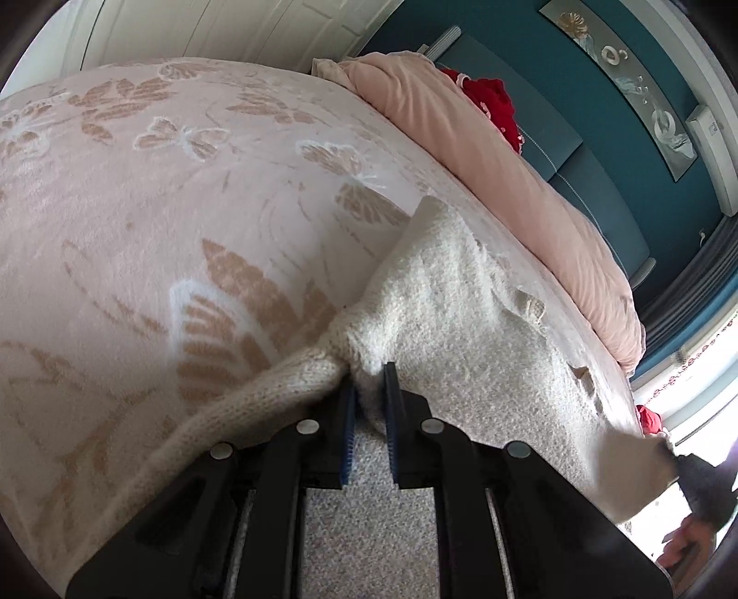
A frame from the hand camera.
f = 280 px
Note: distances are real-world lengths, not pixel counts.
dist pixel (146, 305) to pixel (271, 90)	35.7 centimetres
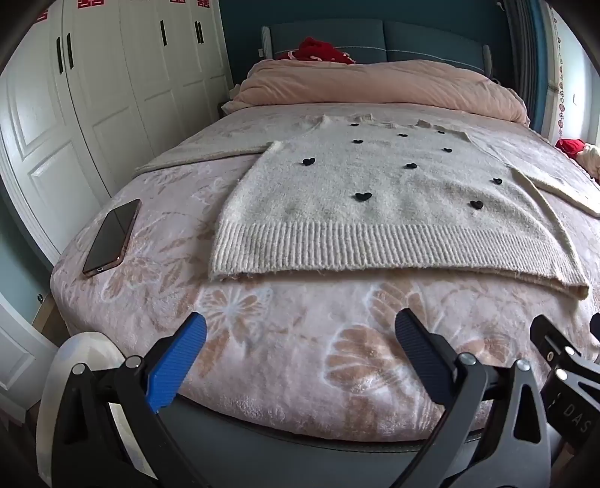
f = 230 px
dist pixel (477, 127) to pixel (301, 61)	107.7 centimetres
